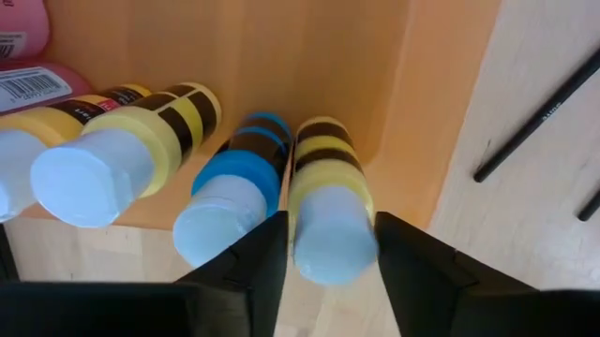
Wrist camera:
### distance camera pixel x=148, y=140
Answer in metres. Reply in plain English.
It's 0.10 m away.

### When you look at this photo, can you tell me which of the two, pixel x=458, y=146 or the pale cap seen at x=328, y=216, is positioned farther away from the camera that took it? Reply in plain English.
Pixel x=458, y=146 is further away.

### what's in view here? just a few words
paint-style bottles, orange tray, thin black sticks, gripper fingers

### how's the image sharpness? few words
a bit soft and blurry

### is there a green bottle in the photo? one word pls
No

### What is the depth value of the flat translucent orange tray seen at x=281, y=56 in metres? Reply in plain English.
Depth: 0.17 m.

